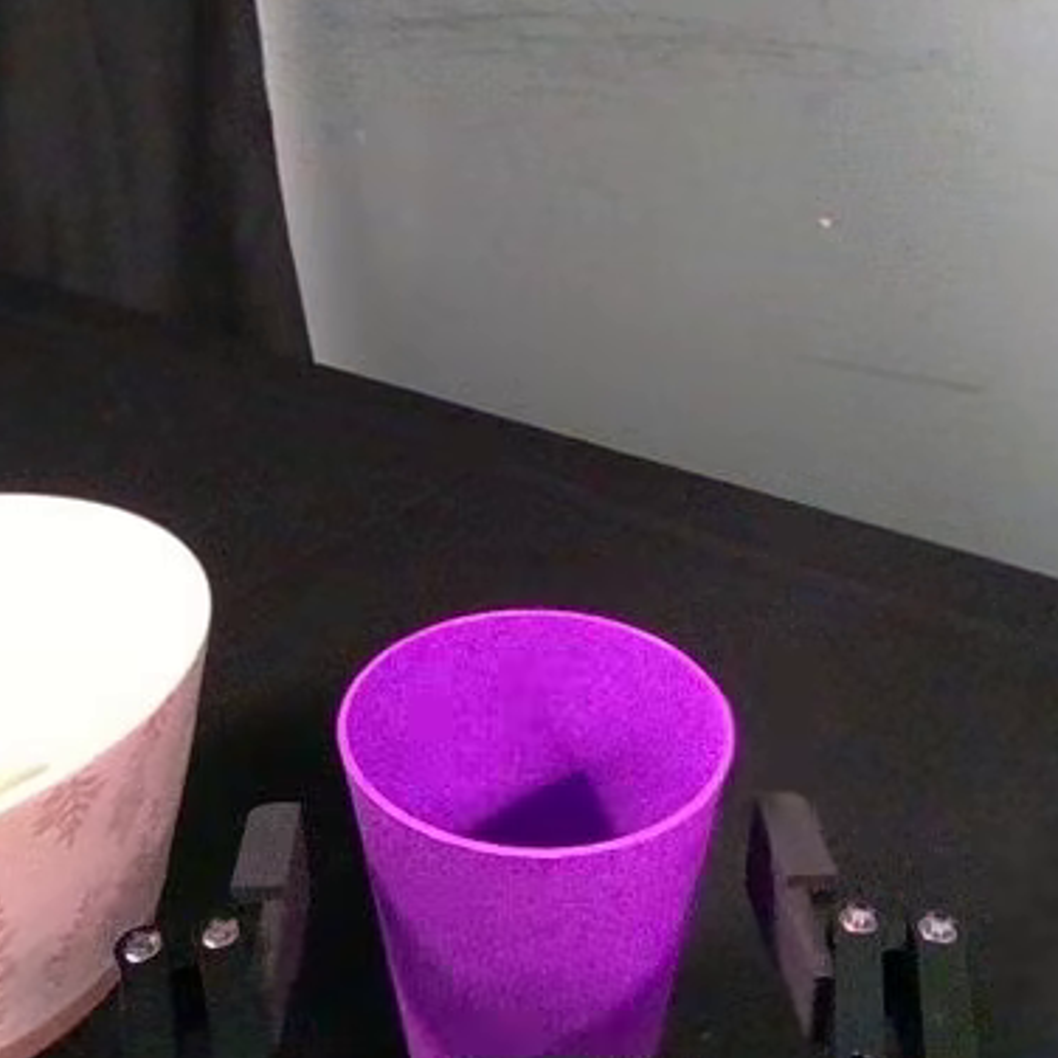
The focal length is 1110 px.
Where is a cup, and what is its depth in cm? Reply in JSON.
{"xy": [538, 761], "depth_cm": 21.7}
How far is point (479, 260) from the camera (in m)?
0.88
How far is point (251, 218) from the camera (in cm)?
88.0
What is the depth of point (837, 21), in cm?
64.4
